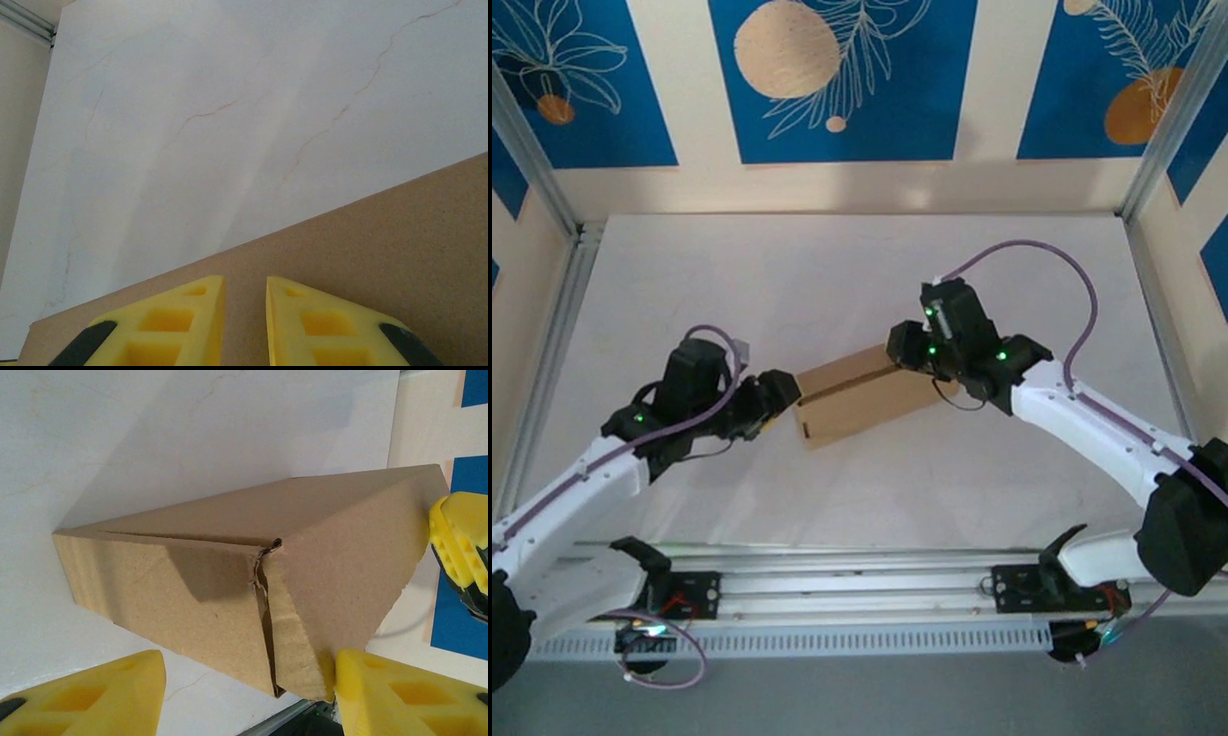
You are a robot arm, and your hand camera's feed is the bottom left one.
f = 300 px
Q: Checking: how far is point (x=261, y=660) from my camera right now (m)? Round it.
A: The depth is 0.10 meters.
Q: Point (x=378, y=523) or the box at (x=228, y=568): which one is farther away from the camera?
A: Point (x=378, y=523) is further.
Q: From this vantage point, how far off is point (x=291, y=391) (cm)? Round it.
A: About 37 centimeters from the camera.
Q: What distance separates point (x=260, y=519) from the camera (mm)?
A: Roughly 124 millimeters.
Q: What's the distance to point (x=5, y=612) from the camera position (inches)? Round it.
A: About 7 inches.
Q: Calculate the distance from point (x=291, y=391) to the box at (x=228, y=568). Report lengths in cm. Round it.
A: Roughly 35 centimeters.
